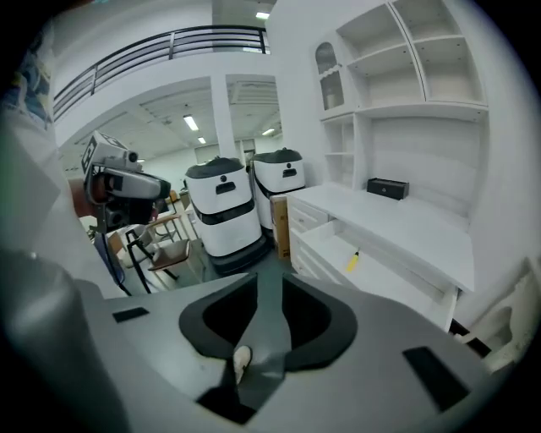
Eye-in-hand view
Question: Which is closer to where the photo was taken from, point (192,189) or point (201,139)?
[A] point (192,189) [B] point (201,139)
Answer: A

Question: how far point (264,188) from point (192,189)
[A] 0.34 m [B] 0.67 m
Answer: B

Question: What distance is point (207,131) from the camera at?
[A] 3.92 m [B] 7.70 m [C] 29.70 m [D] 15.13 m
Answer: A

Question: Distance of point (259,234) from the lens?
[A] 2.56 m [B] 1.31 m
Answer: B

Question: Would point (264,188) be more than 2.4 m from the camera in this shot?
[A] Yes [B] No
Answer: B

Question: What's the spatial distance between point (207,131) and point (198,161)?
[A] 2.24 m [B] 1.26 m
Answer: B

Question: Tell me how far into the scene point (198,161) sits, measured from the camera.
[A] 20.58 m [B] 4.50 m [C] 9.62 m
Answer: B

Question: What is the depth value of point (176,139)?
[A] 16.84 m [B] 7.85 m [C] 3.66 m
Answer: C

